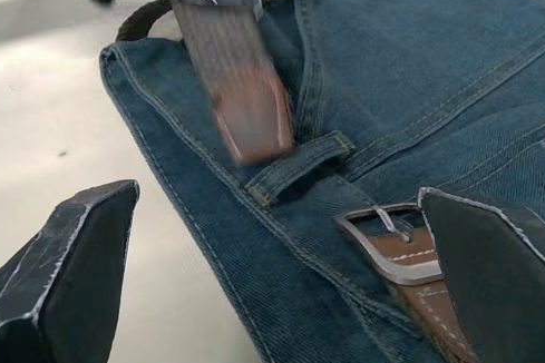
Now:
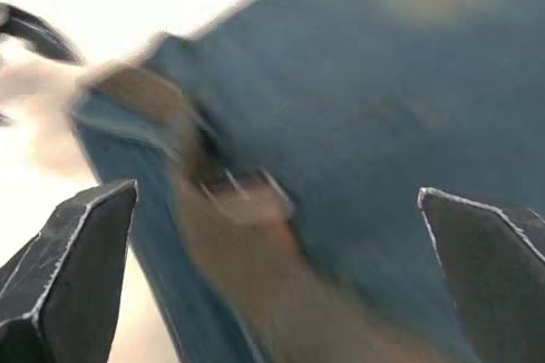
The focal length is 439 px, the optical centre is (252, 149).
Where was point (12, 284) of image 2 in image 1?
on the gripper
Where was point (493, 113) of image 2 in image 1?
out of view
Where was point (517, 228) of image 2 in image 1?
on the gripper
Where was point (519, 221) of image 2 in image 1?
on the gripper
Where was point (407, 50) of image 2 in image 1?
out of view
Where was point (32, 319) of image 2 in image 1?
on the gripper
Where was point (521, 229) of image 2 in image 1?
on the gripper
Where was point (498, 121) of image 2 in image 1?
out of view
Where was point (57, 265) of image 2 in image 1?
on the gripper
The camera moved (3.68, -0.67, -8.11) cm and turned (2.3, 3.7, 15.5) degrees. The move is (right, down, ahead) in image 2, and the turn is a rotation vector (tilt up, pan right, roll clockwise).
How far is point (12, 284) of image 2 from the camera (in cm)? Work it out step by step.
Same point in image 1: it moves with the camera, so can't triangulate
Depth ≈ 6.2 cm
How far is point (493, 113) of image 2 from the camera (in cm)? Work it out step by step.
Same point in image 1: out of view, so can't triangulate
Depth ≈ 25.8 cm
